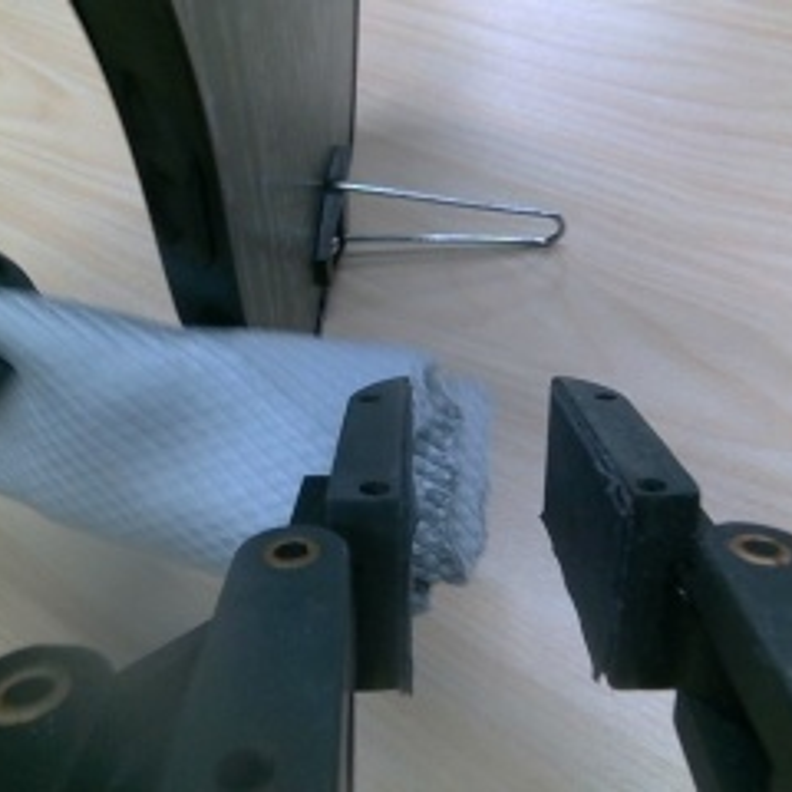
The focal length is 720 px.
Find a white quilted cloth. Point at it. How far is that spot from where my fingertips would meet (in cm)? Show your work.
Where the fingertips would meet: at (474, 437), depth ≈ 11.2 cm
White quilted cloth: at (153, 433), depth ≈ 11.8 cm
Ahead = object depth − fingertip depth = 11.8 − 11.2 = 0.6 cm
Right of the fingertips ≈ -5.2 cm
Down from the fingertips ≈ 0.0 cm
Distance = √(ahead² + right² + down²) = √(0.6² + (-5.2)² + 0.0²) = 5.2 cm
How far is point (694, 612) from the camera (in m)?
0.073
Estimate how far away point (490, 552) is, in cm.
17.7
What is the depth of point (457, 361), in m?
0.209
